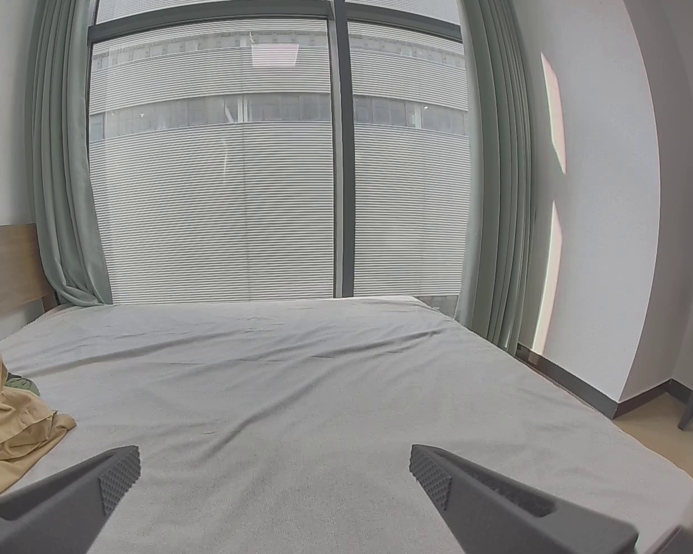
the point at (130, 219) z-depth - 1283 mm
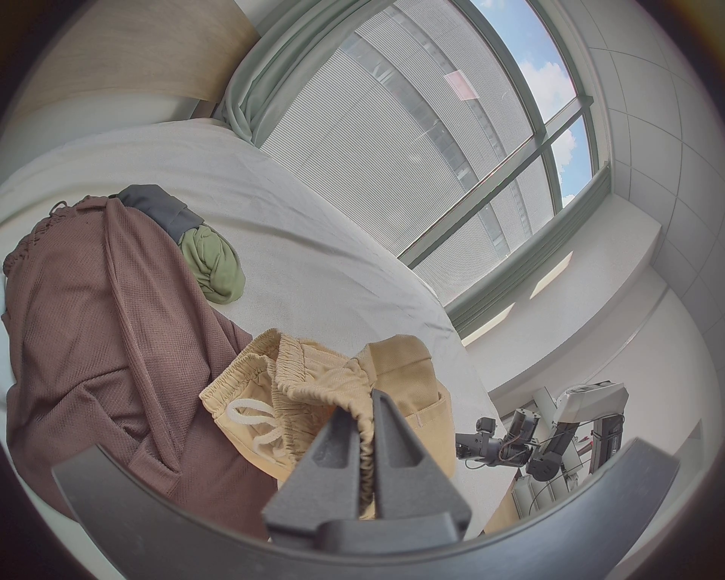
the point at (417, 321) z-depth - 811 mm
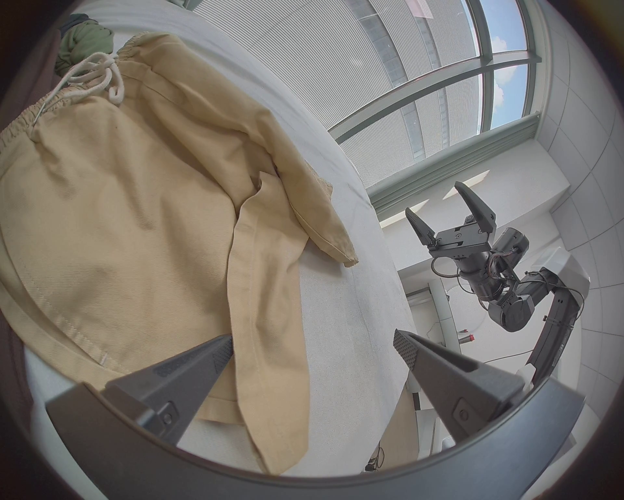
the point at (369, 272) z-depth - 428 mm
